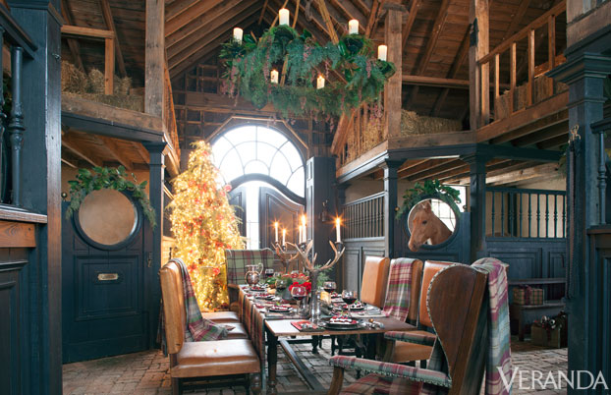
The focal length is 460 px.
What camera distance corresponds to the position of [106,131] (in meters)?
5.12

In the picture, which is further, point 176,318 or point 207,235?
point 207,235

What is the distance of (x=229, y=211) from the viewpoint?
24.4ft

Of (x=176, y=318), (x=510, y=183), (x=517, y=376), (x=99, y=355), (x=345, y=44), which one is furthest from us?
(x=510, y=183)

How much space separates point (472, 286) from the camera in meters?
1.73

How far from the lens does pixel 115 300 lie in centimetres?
505

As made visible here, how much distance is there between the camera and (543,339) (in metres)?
5.41

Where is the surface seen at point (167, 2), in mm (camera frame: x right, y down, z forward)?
(-1922, -2715, 6434)

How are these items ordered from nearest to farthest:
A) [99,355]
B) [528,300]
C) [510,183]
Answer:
[99,355]
[528,300]
[510,183]

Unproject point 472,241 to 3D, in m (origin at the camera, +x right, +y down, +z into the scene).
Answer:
(2.22, 0.58, 6.17)

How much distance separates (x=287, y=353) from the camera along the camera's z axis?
4.35 m

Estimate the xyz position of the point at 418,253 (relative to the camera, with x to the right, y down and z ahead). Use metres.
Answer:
(1.55, 0.76, 6.30)

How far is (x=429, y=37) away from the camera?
8031 millimetres

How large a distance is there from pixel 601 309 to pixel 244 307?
2.84m

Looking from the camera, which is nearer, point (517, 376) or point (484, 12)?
point (517, 376)

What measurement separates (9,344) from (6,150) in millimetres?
810

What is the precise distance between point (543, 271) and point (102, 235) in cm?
629

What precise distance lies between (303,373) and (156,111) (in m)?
3.53

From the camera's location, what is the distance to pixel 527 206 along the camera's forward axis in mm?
11109

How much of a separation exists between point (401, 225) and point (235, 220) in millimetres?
2698

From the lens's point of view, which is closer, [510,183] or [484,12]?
[484,12]

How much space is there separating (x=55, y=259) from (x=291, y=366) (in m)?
2.94

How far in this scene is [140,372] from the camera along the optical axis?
14.1 ft
